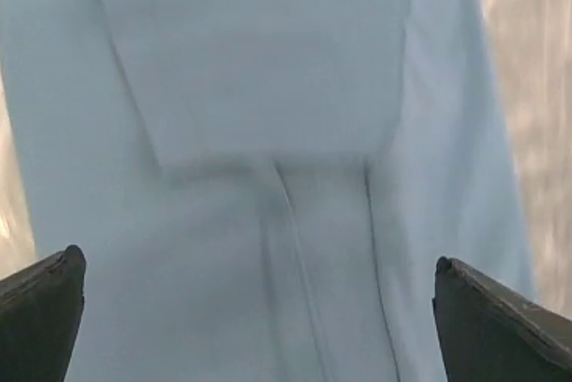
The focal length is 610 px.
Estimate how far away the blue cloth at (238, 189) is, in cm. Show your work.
Physical size ≈ 27.7 cm
Endpoints: (31, 214), (510, 157)
Size in the image = √((510 - 31)² + (214 - 157)²) = 482 px
Depth = focal length × physical size / size in the image = 610 × 27.7 / 482 = 35.1 cm
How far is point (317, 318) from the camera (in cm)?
32.9
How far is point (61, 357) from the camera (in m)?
0.135
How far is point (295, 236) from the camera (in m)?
0.328
